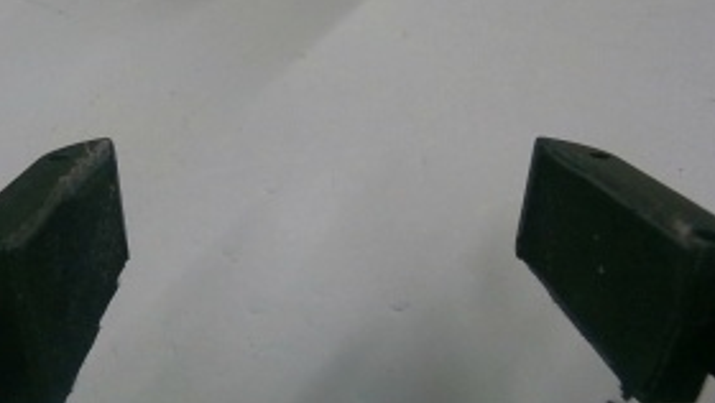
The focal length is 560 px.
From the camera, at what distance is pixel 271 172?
17.0 centimetres

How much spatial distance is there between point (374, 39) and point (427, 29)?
0.019 meters

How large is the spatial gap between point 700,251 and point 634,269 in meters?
0.010

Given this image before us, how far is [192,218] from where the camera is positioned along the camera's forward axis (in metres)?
0.163

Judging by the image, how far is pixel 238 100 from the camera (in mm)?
195

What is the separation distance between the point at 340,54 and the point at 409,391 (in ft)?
0.410

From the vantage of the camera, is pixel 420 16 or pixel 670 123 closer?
pixel 670 123

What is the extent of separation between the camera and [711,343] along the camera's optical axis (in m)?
0.080

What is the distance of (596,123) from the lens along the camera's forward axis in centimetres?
16.3

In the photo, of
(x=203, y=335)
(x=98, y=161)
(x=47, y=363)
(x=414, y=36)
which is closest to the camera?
(x=47, y=363)

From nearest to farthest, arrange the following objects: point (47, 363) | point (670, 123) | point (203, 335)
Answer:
point (47, 363)
point (203, 335)
point (670, 123)

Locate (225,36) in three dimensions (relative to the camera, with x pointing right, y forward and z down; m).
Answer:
(-0.054, 0.222, -0.067)

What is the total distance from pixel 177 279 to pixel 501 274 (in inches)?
3.37

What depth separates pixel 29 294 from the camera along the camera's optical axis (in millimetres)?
68

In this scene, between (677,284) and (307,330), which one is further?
(307,330)

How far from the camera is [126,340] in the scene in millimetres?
140

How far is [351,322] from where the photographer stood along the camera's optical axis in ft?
0.443

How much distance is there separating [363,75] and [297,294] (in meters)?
0.086

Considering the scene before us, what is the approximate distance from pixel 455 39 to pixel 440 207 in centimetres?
7.3

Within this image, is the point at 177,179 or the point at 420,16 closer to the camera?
the point at 177,179

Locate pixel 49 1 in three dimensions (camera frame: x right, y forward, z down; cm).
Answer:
(-16.0, 27.2, -10.5)

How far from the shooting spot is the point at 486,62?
0.611ft

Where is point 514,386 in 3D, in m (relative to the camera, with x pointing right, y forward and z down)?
(0.033, 0.120, 0.039)
